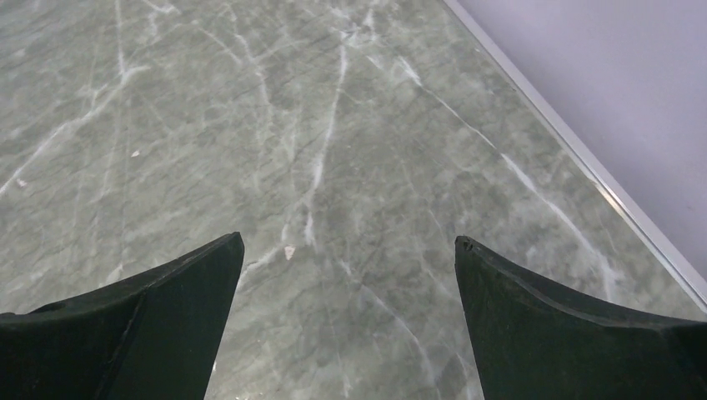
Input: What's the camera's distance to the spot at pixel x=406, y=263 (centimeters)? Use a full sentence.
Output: The spot at pixel x=406, y=263 lies at roughly 21.9 cm from the camera.
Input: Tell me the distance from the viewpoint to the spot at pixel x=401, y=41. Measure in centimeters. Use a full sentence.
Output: The depth of the spot at pixel x=401, y=41 is 28.9 cm.
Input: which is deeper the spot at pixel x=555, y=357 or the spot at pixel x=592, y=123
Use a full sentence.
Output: Of the spot at pixel x=555, y=357 and the spot at pixel x=592, y=123, the one with the larger depth is the spot at pixel x=592, y=123.
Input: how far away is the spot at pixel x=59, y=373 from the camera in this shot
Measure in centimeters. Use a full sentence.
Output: In camera coordinates, the spot at pixel x=59, y=373 has a depth of 6.1 cm.
